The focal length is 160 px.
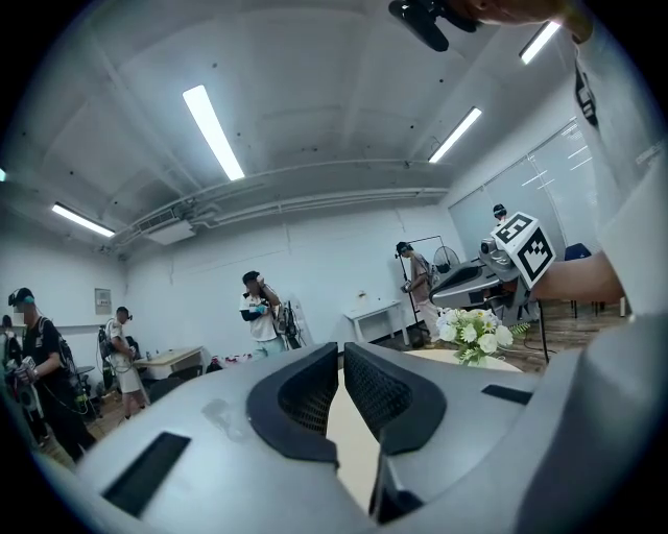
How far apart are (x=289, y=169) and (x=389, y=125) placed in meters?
1.94

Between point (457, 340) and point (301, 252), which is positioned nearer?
point (457, 340)

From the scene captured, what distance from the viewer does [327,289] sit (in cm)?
271.2

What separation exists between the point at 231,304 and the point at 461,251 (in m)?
5.14

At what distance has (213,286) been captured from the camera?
2.37 m

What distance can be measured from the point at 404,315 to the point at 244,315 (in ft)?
8.92

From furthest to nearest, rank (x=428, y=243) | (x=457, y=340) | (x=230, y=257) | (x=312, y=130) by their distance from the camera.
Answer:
1. (x=428, y=243)
2. (x=230, y=257)
3. (x=312, y=130)
4. (x=457, y=340)

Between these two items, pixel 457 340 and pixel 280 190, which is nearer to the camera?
pixel 457 340

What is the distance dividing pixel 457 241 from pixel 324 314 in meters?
3.58

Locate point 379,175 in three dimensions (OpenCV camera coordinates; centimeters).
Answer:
(93.2, -194.5, 303.6)

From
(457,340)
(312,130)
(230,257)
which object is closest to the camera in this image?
(457,340)

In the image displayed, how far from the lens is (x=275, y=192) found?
8.705ft

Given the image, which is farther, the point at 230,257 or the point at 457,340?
the point at 230,257

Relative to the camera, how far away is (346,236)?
2961mm

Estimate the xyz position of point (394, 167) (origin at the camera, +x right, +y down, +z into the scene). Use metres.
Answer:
(1.203, -2.055, 2.839)

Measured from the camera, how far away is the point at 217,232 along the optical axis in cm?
257.3

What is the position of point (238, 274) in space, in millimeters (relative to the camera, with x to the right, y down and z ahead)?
(-1698, 149, 2493)

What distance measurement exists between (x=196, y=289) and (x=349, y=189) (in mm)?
3473

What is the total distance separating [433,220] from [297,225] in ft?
10.48

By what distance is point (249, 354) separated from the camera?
2.18m

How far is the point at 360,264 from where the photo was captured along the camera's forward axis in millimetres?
2898

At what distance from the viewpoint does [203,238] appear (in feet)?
8.19

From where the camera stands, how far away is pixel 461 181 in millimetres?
2716
